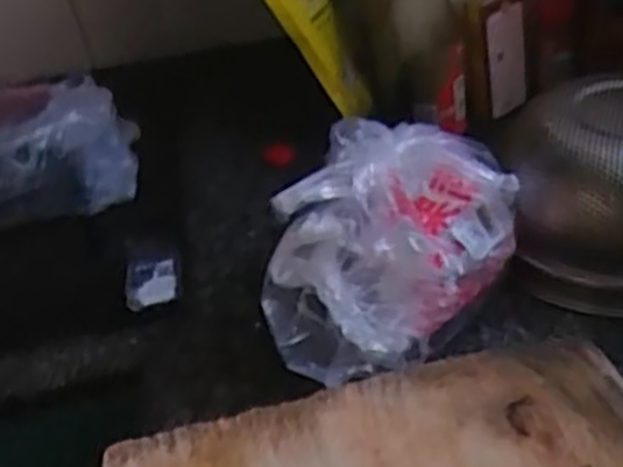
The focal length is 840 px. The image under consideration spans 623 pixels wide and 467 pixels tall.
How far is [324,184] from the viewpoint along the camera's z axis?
0.53 m

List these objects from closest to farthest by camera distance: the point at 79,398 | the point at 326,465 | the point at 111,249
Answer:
the point at 326,465
the point at 79,398
the point at 111,249

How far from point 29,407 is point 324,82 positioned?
0.37 m

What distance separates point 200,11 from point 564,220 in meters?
0.62

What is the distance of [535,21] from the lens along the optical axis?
0.76 metres

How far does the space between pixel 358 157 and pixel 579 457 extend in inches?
9.32

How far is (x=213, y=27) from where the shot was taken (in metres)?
1.06

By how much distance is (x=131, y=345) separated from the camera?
0.64 metres

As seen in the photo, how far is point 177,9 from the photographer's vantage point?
1.06 metres

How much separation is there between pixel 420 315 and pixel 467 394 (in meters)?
0.08

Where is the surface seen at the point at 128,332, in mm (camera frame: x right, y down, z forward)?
(-130, 74, 649)

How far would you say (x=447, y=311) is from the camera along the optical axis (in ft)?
1.81

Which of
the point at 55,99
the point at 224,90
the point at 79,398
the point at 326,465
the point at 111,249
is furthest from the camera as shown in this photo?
the point at 224,90

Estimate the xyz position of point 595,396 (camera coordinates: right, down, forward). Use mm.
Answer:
(166, 95, 468)

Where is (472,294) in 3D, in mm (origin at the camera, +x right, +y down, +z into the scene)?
(111, 41, 567)

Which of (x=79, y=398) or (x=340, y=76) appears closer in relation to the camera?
(x=79, y=398)

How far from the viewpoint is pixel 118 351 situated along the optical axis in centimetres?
63.7

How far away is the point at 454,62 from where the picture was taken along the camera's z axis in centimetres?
72.2

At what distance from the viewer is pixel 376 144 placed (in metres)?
0.56

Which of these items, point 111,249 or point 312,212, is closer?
point 312,212

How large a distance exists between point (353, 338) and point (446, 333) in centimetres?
6.9

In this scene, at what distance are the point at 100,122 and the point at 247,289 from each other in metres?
0.24
